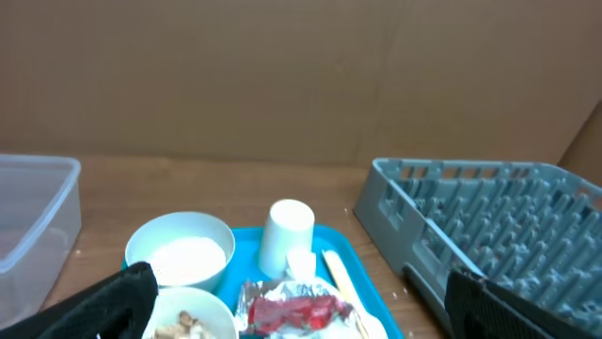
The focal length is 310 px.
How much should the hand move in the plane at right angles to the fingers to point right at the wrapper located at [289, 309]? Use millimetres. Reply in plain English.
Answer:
The offset is 12 mm left and 174 mm down.
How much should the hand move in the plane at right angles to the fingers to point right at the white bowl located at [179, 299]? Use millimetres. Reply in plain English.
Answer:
The offset is 122 mm left and 177 mm down.
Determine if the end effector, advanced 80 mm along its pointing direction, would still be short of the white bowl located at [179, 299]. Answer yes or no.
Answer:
Yes
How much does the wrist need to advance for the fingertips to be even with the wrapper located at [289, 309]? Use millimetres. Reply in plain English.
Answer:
Approx. 132 mm.
